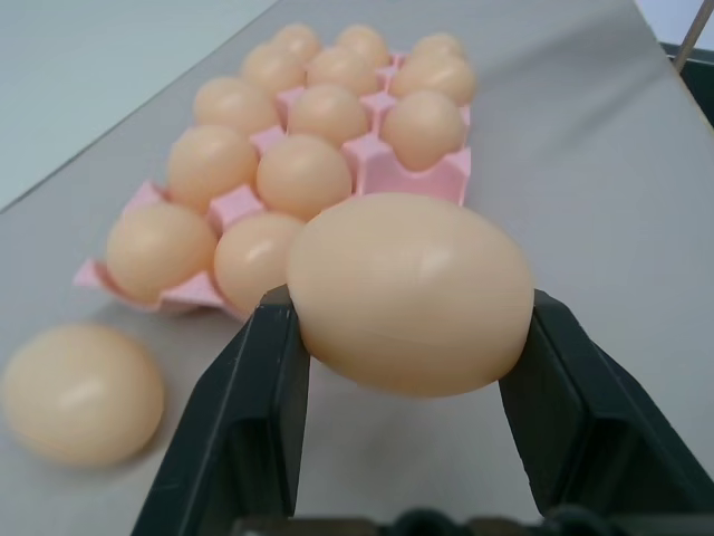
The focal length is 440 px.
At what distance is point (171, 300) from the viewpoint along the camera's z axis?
14.2 cm

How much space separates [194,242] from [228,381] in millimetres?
91

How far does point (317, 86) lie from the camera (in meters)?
0.20

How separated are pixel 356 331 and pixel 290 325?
11 mm

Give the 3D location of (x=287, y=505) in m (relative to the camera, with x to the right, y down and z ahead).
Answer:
(-0.011, 0.037, 0.069)

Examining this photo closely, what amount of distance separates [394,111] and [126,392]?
0.15 meters

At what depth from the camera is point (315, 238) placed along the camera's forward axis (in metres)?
0.08

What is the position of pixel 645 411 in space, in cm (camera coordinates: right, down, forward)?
(4.3, 2.1, 6.4)

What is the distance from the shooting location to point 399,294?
0.07 metres

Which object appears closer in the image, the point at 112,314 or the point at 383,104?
the point at 112,314

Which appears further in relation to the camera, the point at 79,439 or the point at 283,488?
the point at 79,439

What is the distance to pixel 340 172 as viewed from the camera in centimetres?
17.1

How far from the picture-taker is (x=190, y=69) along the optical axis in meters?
0.33

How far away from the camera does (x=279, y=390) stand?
0.06m

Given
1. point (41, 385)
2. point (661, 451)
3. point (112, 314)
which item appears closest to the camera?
point (661, 451)

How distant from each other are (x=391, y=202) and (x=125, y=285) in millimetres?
102

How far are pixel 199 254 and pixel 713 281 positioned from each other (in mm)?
205

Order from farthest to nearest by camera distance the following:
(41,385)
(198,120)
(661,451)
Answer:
(198,120) > (41,385) > (661,451)

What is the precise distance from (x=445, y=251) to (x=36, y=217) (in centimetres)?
21.5

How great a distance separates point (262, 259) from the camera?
5.29 inches

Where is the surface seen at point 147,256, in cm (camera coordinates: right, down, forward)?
(-6.7, -0.4, 14.0)

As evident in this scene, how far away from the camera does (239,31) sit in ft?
1.25
